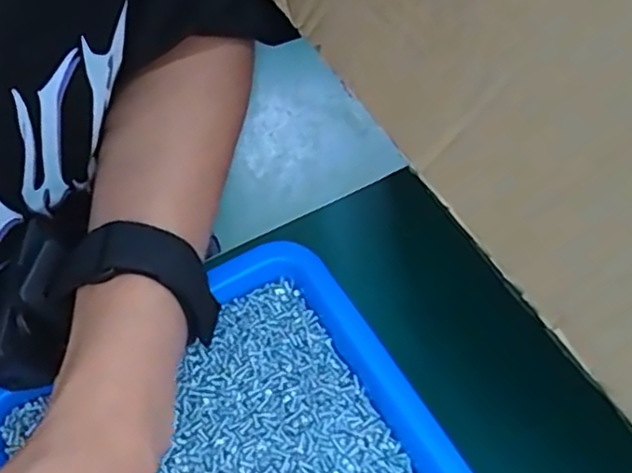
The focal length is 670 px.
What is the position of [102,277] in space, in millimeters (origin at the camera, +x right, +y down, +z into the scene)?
(-79, 15, 239)

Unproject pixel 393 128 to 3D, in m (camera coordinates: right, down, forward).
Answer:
(0.028, -0.041, 0.264)

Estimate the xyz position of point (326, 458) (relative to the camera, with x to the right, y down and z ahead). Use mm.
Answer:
(2, 92, 286)

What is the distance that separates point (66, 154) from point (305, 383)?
145 mm

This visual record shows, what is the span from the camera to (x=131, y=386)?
0.218 metres

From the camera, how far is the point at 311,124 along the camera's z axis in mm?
1302

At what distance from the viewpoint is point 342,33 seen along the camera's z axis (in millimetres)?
275

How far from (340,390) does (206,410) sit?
5.9 cm

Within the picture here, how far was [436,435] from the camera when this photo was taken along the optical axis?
28.0 centimetres

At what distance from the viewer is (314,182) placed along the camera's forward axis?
1.273m

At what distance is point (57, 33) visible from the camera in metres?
0.235

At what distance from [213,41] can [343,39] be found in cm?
6.7

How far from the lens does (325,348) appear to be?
0.309m

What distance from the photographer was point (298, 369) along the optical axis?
30.3cm

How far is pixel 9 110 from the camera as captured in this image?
23.5 centimetres

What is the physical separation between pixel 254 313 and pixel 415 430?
86mm
